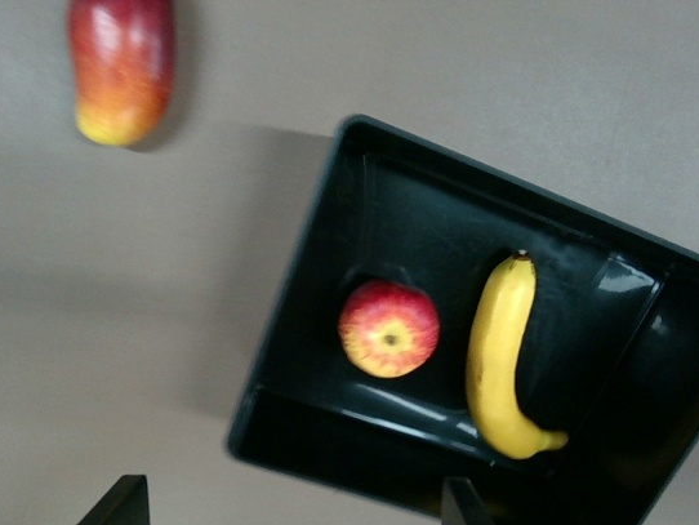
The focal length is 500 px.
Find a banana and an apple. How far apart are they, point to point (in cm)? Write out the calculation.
Banana: at (504, 308), depth ≈ 39.0 cm
Apple: at (390, 321), depth ≈ 35.9 cm
Gap in the image plane ≈ 9.4 cm
Depth gap = 39.0 - 35.9 = 3.1 cm
Straight-line distance = sqrt(gap in the image plane^2 + depth gap^2) = sqrt(9.4^2 + 3.1^2) = 9.9 cm
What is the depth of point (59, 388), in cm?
43.8
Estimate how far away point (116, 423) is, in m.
0.45
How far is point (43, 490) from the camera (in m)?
0.47
